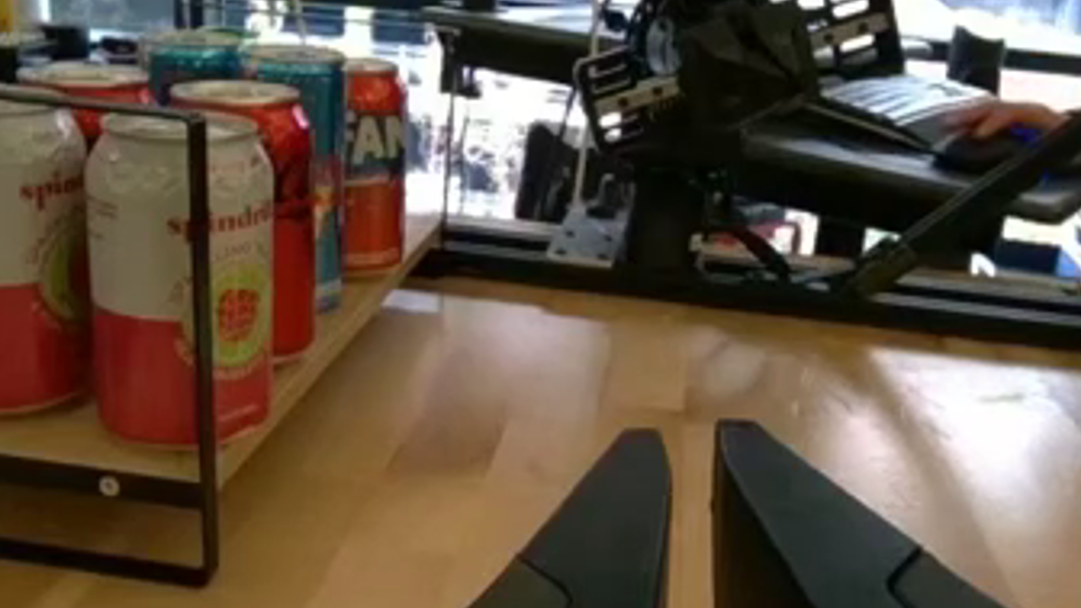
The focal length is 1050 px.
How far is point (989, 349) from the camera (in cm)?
72.9
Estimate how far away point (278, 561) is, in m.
0.415
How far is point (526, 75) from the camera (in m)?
1.196
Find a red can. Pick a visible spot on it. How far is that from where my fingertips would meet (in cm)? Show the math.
Where the fingertips would meet: pixel (665, 469), depth ≈ 11.0 cm
Red can: pixel (378, 101), depth ≈ 57.5 cm
Ahead = object depth − fingertip depth = 57.5 − 11.0 = 46.5 cm
Right of the fingertips ≈ -11.6 cm
Down from the fingertips ≈ -12.2 cm
Distance = √(ahead² + right² + down²) = √(46.5² + (-11.6)² + (-12.2)²) = 49.5 cm
